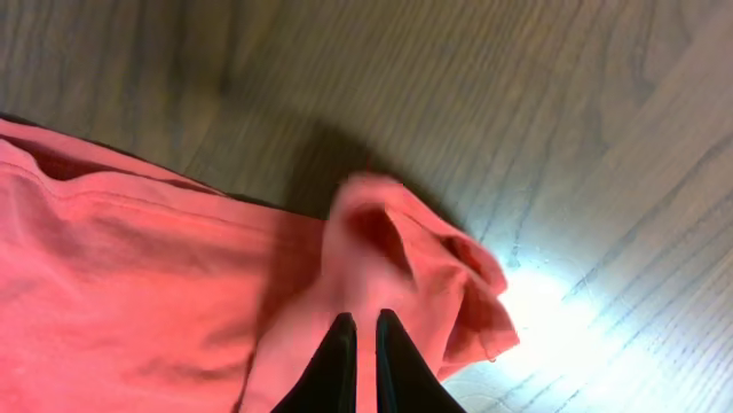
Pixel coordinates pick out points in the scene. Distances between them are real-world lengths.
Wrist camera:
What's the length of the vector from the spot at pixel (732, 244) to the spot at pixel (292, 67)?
approx. 0.259 m

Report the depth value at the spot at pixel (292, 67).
approx. 0.181 m

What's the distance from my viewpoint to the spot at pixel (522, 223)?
approx. 0.201 m

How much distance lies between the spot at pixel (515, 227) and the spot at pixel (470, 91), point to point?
approx. 0.077 m

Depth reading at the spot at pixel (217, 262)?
approx. 0.200 m

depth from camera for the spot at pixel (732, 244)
approx. 0.207 m

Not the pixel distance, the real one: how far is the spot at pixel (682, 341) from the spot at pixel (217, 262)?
approx. 0.275 m

